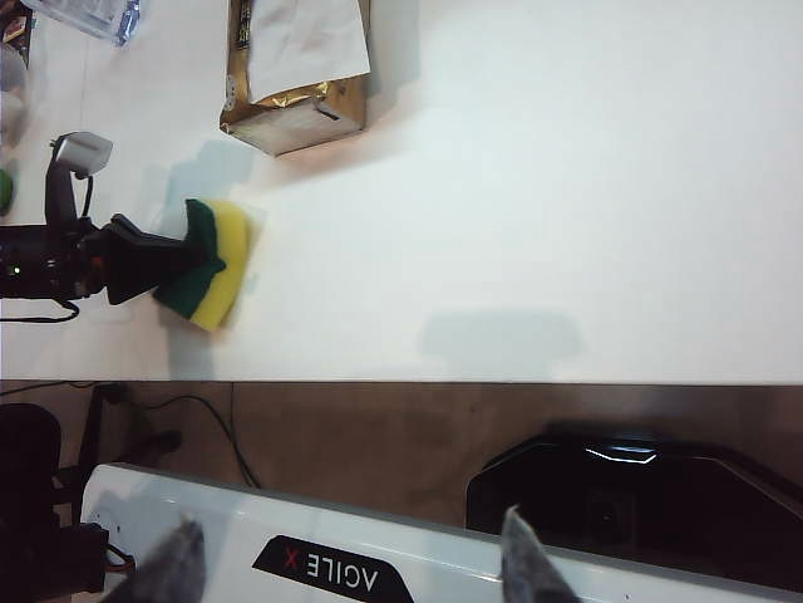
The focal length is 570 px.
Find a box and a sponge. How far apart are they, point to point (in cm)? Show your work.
Box: at (291, 119), depth ≈ 39.5 cm
Sponge: at (202, 294), depth ≈ 47.3 cm
Difference across the image ≈ 15.0 cm
Depth difference = 47.3 - 39.5 = 7.8 cm
Distance = √(difference across the image² + depth difference²) = √(15.0² + 7.8²) = 16.9 cm
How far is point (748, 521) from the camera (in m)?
0.807
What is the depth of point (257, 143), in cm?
44.1
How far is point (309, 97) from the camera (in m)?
0.367
